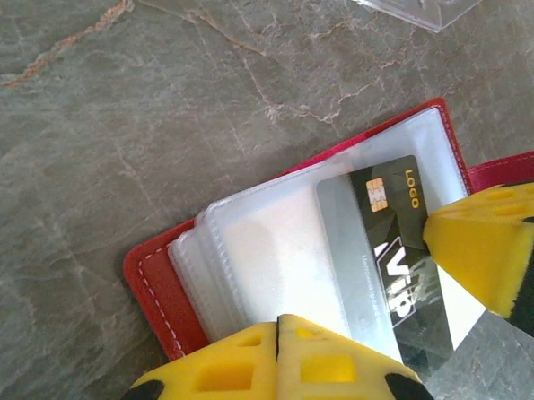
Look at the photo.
- what correction lines the end effector up with the dark VIP card? horizontal and vertical
1) 1.2 in to the left / 0.7 in up 2) 1.2 in to the right / 0.7 in up
- 2)
- what correction lines the end effector up with the red cover seen at x=151, y=275? horizontal and vertical
1) 1.3 in to the left / 0.7 in up 2) 1.3 in to the right / 0.7 in up
- 1)
- What forward distance along the gripper's pointing direction separates the fingertips from the dark VIP card?
1) 3.4 in 2) 0.8 in 3) 0.4 in 4) 1.6 in
- 4)
